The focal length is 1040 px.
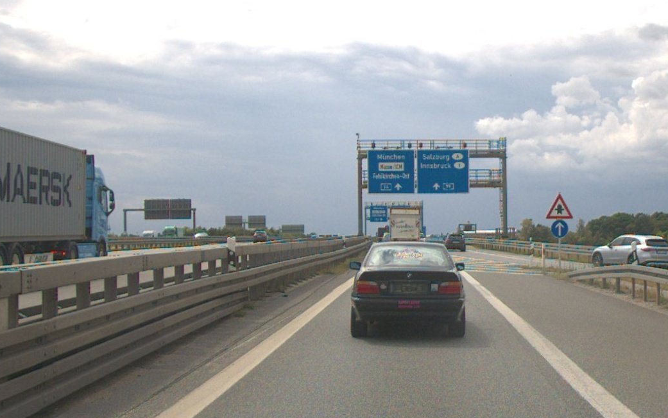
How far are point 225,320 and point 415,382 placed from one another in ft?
25.0

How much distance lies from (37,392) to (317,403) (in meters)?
2.34

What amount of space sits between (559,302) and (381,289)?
9.22 m

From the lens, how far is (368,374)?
36.0 feet

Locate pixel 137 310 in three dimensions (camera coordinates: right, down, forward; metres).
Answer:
(-2.11, 1.05, 11.50)

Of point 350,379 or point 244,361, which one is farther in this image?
point 244,361

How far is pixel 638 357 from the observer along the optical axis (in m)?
12.4

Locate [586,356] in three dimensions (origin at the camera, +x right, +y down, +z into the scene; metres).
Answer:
(3.11, 1.73, 12.51)

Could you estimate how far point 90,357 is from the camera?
9.43m

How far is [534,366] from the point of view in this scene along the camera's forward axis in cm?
1155

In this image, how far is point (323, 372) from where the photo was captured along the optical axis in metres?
11.2

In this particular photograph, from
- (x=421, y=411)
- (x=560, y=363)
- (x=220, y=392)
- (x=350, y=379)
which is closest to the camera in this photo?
(x=421, y=411)

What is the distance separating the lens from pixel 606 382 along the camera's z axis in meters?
10.4

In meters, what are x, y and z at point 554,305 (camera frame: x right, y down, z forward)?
(4.51, 1.90, 20.90)

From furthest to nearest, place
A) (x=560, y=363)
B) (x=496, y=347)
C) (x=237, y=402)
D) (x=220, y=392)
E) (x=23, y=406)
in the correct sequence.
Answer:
1. (x=496, y=347)
2. (x=560, y=363)
3. (x=220, y=392)
4. (x=237, y=402)
5. (x=23, y=406)

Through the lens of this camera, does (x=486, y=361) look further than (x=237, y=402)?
Yes

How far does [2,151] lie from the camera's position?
91.9 feet

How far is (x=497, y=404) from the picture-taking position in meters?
9.07

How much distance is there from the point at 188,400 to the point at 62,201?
25056mm

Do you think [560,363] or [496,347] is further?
[496,347]

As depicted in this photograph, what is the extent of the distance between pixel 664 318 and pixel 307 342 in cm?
741

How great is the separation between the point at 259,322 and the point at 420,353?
16.8 ft

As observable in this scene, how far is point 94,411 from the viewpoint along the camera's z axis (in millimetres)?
8893
